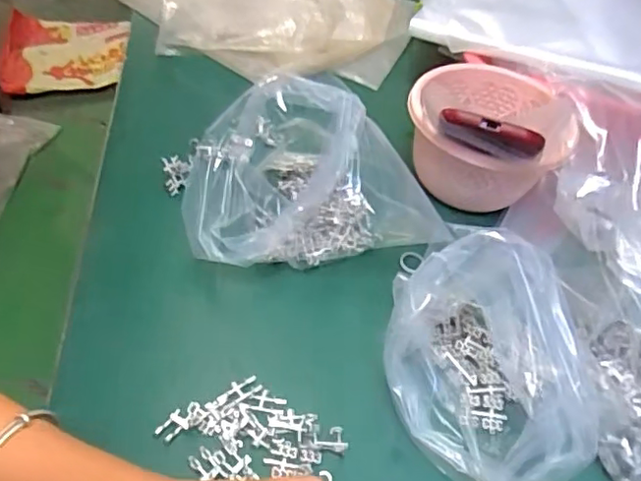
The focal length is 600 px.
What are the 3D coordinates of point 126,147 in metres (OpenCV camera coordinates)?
(-0.222, -0.106, 0.671)

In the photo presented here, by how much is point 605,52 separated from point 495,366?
1.088ft

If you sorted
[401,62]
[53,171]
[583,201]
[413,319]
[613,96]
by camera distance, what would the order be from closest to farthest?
[413,319] < [583,201] < [613,96] < [401,62] < [53,171]

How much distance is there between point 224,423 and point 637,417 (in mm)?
290

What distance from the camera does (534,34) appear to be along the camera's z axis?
0.61 metres

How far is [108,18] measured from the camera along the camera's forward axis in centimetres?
197.0

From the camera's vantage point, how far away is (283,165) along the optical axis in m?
0.59

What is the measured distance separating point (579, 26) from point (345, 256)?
339 mm

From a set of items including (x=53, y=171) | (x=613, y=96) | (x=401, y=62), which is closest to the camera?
(x=613, y=96)

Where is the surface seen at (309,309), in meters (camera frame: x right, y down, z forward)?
(-0.011, 0.057, 0.495)

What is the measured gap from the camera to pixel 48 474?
0.29 meters

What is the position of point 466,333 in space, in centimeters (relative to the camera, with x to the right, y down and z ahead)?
(11.1, 7.3, 47.4)

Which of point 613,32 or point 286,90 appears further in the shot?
point 613,32

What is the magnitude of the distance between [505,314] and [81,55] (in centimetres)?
181.8

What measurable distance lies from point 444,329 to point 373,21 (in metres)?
0.44

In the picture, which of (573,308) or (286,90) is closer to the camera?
(286,90)

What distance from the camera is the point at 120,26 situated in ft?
6.31

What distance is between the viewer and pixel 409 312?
0.41 meters

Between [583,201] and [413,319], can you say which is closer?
[413,319]

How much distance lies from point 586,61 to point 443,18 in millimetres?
142

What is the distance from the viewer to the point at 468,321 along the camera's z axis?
1.565 feet

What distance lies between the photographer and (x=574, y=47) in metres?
0.60

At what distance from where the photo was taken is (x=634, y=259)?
389 mm
